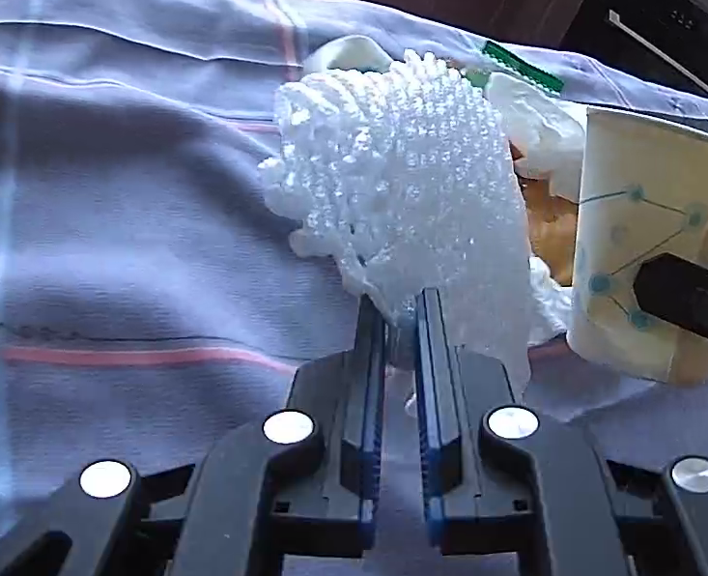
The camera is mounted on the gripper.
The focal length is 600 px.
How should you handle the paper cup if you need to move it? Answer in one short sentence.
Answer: Grip it gently, since a paper cup can crush easily.
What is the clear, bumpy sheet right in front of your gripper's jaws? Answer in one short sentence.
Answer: It is a piece of bubble wrap.
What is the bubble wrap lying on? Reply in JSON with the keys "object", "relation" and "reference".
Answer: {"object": "bubble wrap", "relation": "on", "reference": "grey-blue cloth"}
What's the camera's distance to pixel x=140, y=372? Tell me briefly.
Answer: Maybe 18.9cm.
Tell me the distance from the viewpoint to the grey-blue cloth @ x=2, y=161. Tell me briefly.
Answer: 21.9cm, roughly.
